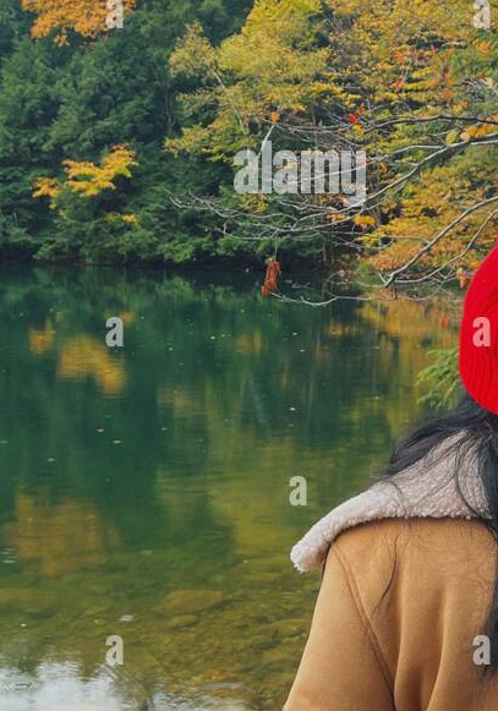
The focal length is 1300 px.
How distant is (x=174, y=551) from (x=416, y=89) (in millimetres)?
6115

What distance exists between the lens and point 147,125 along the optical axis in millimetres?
28860

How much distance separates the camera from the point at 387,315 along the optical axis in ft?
72.4

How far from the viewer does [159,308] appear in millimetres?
22713

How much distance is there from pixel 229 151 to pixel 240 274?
300 centimetres

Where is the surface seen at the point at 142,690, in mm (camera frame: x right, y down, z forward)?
(-527, 1662, 6712)

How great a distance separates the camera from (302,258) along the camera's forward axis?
83.0ft

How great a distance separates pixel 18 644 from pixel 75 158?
2277cm

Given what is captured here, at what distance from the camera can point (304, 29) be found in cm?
2321

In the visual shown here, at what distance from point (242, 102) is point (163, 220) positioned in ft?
17.9

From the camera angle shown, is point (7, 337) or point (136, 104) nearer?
point (7, 337)

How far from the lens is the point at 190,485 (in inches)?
428

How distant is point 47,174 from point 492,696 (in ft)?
96.0

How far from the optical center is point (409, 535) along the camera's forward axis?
1257mm

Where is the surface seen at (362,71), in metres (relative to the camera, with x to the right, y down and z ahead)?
(1.66, -4.15, 18.67)

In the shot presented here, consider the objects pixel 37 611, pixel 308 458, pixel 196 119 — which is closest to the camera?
pixel 37 611

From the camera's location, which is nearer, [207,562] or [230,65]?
[207,562]

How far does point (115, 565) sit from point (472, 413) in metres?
7.66

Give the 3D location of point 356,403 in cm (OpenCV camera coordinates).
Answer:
(115, 50, 1390)

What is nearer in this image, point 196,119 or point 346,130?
point 346,130

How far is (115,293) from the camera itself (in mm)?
25244

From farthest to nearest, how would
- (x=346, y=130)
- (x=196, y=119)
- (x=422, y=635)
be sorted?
(x=196, y=119), (x=346, y=130), (x=422, y=635)

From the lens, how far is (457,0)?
17.5 meters
